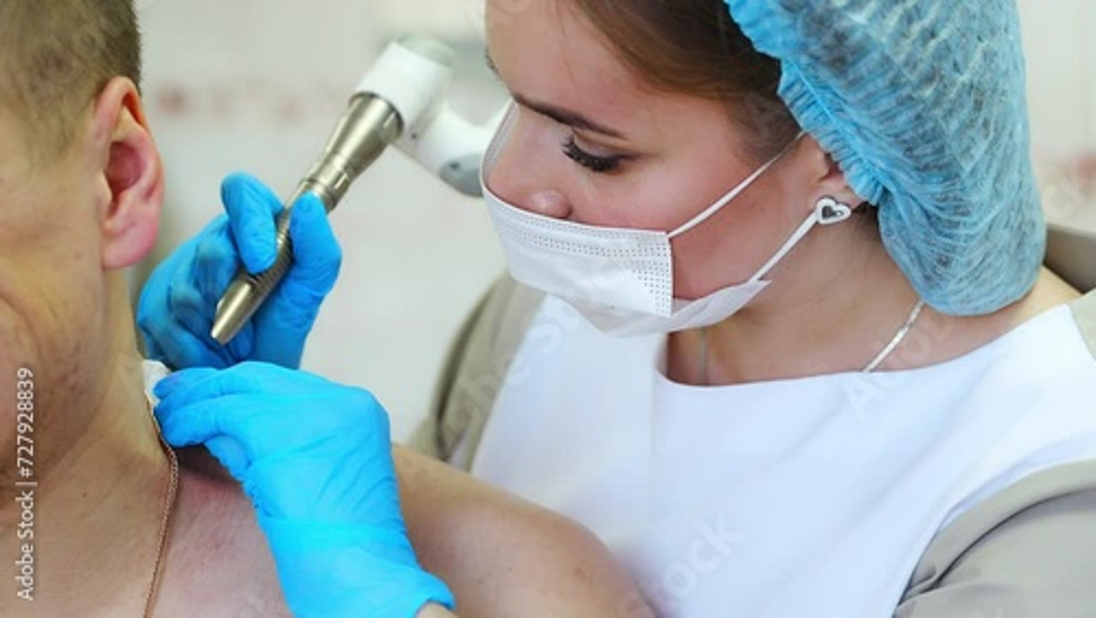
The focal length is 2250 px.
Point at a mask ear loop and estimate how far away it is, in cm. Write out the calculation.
Pixel: (733, 191)
Edge pixels: (671, 237), (803, 132)
Apparent size = √((803 - 671)² + (237 - 132)²) = 169 px
Actual size ≈ 7.9 cm
Distance from the camera = focal length × actual size / apparent size = 2250 × 7.9 / 169 = 105.2 cm
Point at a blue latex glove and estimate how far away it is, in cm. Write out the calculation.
Pixel: (218, 266)
Edge pixels: (147, 356), (325, 215)
Apparent size = √((325 - 147)² + (356 - 215)²) = 227 px
Actual size ≈ 11.3 cm
Distance from the camera = focal length × actual size / apparent size = 2250 × 11.3 / 227 = 112.0 cm
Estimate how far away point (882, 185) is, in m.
1.051
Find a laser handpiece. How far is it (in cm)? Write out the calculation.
Pixel: (351, 154)
Edge pixels: (213, 336), (437, 42)
Apparent size = √((437 - 213)² + (336 - 42)²) = 370 px
Actual size ≈ 19.6 cm
Distance from the camera = focal length × actual size / apparent size = 2250 × 19.6 / 370 = 119.2 cm
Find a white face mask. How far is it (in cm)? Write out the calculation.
Pixel: (621, 264)
Edge pixels: (503, 246), (766, 285)
Apparent size = √((766 - 503)² + (285 - 246)²) = 266 px
Actual size ≈ 12.8 cm
Distance from the camera = focal length × actual size / apparent size = 2250 × 12.8 / 266 = 108.3 cm
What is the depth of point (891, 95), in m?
0.999
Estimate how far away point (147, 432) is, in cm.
102.0
